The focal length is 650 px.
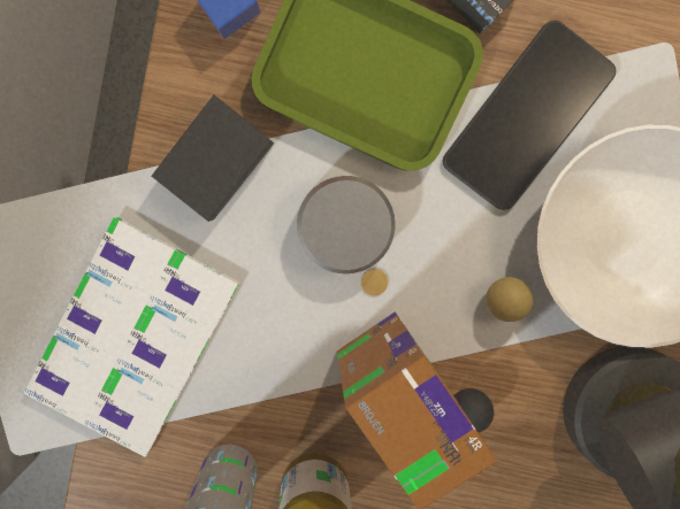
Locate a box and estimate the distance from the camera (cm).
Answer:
(410, 413), 45.6 cm

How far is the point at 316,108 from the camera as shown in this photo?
0.58m

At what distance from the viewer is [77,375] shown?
59.0cm

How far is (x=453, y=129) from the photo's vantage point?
592 mm

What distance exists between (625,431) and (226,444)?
13.39 inches

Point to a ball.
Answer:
[476, 407]

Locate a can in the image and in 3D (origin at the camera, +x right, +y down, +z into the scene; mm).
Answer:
(345, 224), at (5, -26, 562)

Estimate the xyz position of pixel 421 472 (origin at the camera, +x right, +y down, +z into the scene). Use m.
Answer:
(0.056, 0.152, 0.461)

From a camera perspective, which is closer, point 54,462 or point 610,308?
point 610,308

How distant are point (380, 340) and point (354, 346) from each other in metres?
0.04

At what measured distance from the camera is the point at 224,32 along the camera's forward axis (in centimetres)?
55.6

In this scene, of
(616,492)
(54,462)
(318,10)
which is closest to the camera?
(318,10)

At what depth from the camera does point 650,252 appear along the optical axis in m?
0.61

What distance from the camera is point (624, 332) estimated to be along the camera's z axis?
1.918 ft

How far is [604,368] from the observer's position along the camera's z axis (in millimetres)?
590

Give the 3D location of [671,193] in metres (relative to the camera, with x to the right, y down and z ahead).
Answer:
(0.293, -0.054, 0.602)

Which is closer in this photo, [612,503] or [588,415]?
[588,415]

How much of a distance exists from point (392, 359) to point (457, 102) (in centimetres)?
23.1

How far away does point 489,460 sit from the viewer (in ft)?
1.52

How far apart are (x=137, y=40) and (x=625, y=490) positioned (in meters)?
1.22

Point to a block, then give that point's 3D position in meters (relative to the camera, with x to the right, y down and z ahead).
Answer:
(227,2), at (-0.093, -0.208, 0.534)
